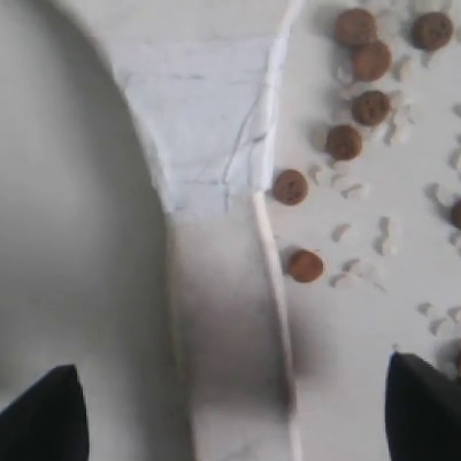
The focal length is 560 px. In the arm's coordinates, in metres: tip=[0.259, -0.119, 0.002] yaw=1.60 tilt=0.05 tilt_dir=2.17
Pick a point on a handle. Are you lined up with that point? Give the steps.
Handle: at (229, 310)
Going straight down, the gripper lands at: (234, 391)
Offset right in the image ~ -0.001 m
Offset up in the image ~ 0.018 m
Image right, in the arm's axes = (cos(yaw), sin(yaw)) = (cos(1.60), sin(1.60)) = (-0.029, 1.000)
Image up, in the arm's axes = (-sin(yaw), cos(yaw)) = (-1.000, -0.029)
Move = offset right * image right + offset up * image up = -0.001 * (-0.029, 1.000) + 0.018 * (-1.000, -0.029) = (-0.018, -0.002) m
Target = tip + move = (0.259, -0.119) + (-0.018, -0.002) = (0.241, -0.121) m
Length of the move = sqrt((-0.018)**2 + (-0.002)**2) = 0.018 m
Lined up (within 0.02 m)? 0.018 < 0.02, so yes
